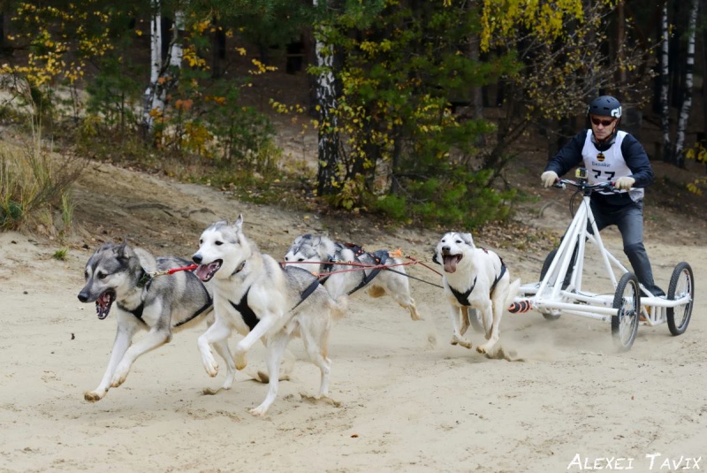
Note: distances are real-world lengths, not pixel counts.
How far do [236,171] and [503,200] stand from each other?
4.55 metres

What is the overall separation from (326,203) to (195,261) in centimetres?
826

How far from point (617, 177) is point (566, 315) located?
207 centimetres

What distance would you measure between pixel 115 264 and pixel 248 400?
1420 mm

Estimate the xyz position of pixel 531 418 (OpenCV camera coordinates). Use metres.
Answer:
(1.15, 1.18, 5.97)

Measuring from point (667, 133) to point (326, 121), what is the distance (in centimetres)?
1463

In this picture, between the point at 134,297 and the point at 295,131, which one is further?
the point at 295,131

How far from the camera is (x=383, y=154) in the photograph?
14047 millimetres

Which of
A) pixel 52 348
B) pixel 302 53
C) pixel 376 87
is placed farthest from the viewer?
pixel 302 53

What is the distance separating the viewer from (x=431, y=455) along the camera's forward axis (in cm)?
543

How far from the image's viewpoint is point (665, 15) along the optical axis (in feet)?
78.9

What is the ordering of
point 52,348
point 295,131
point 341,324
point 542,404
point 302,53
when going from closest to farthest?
1. point 542,404
2. point 52,348
3. point 341,324
4. point 295,131
5. point 302,53

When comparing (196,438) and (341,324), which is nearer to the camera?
(196,438)

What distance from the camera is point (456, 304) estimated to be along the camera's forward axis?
27.2 ft

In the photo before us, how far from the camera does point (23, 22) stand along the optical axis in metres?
11.9

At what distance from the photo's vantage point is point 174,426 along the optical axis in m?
5.93

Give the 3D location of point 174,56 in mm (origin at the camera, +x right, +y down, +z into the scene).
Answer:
(-3468, -3494, 17859)

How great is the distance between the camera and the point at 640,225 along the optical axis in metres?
8.61

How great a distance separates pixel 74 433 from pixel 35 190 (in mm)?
5699

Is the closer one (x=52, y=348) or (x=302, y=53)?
(x=52, y=348)

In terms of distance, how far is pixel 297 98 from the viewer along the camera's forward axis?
1051 inches

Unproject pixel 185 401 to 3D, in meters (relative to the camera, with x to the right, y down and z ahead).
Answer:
(-1.21, 1.19, 6.62)

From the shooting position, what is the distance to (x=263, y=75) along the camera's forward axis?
28516 millimetres
